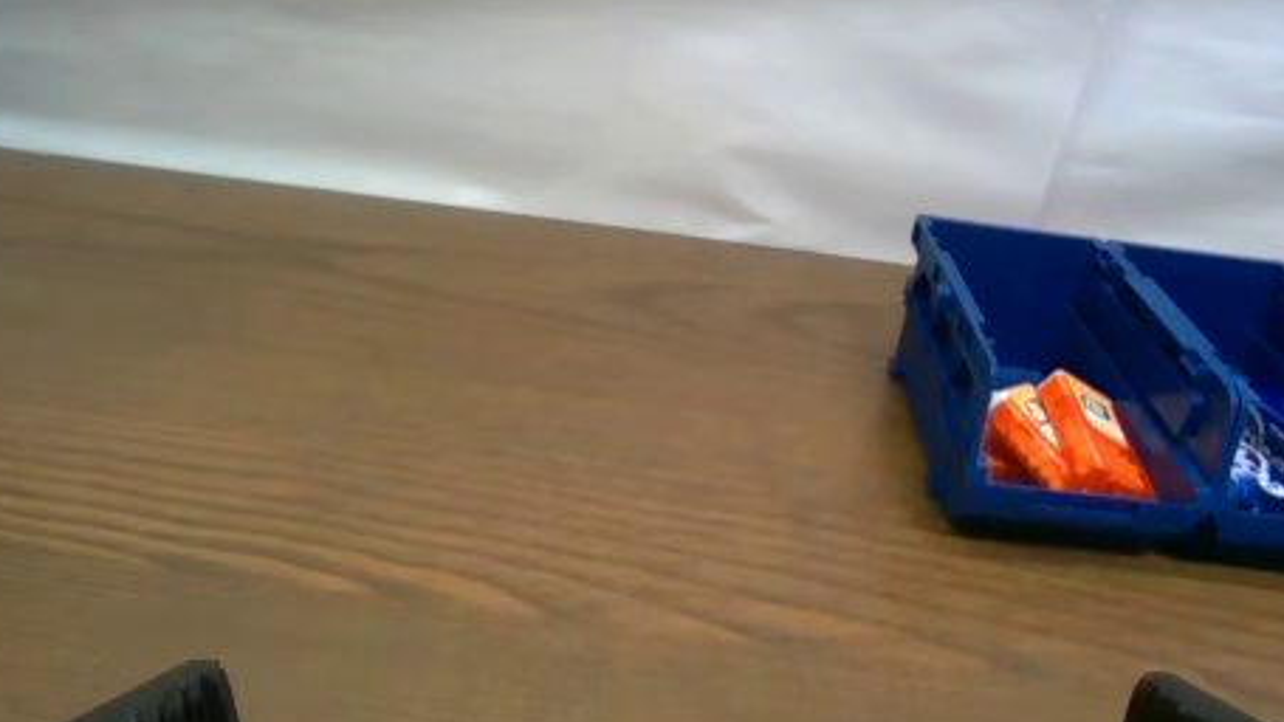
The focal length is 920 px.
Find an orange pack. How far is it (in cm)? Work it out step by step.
Pixel: (1104, 461)
Edges: (1055, 374), (1111, 491)
Apparent span = √((1111 − 1055)² + (491 − 374)²) = 130 px
Actual span ≈ 5.5 cm
Depth = focal length × actual span ÷ apparent span = 920 × 5.5 ÷ 130 = 38.9 cm
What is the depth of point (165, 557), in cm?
32.7
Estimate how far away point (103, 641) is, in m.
0.294
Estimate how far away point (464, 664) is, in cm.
30.1
